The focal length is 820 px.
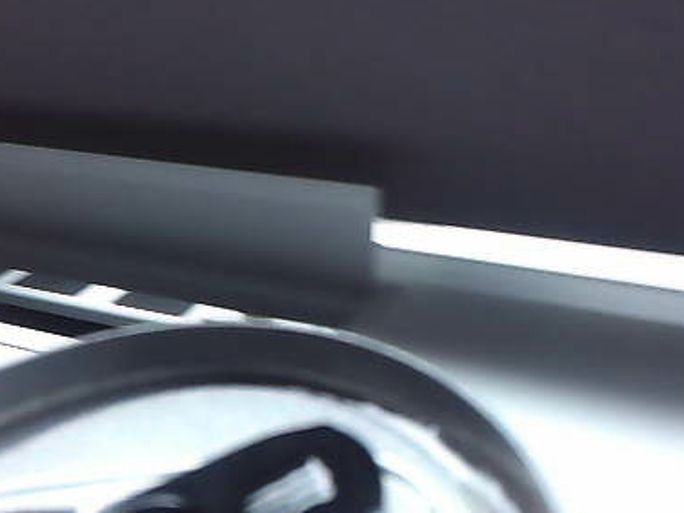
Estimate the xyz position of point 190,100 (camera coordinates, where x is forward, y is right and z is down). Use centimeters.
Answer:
(44.5, -8.1, -8.3)

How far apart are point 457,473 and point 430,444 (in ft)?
0.056

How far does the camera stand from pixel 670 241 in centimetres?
37.3

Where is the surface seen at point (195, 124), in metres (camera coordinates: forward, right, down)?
(0.450, -0.079, -0.071)

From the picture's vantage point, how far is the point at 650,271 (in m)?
0.402

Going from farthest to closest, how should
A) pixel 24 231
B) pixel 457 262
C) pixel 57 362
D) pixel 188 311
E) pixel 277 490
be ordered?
1. pixel 24 231
2. pixel 457 262
3. pixel 188 311
4. pixel 57 362
5. pixel 277 490

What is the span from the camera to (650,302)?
0.400m

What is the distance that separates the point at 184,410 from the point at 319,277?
0.122m

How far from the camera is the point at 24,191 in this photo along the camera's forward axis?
474 millimetres

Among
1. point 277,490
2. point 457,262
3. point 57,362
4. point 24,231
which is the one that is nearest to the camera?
point 277,490

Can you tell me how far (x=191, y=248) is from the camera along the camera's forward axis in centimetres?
44.2

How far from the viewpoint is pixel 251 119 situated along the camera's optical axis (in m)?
0.433

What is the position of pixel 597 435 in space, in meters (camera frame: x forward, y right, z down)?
(0.311, 0.096, 0.067)

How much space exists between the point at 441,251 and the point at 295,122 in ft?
0.333

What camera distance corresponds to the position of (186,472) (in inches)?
11.13

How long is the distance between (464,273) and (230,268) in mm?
123

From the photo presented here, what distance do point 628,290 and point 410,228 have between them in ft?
0.368

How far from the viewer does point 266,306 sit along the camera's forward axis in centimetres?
40.4

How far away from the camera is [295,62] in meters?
0.410

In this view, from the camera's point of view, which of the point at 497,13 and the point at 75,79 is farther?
the point at 75,79

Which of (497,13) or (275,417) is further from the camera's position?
(497,13)

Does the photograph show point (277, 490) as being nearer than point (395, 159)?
Yes

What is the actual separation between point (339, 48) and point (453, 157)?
7.5 cm
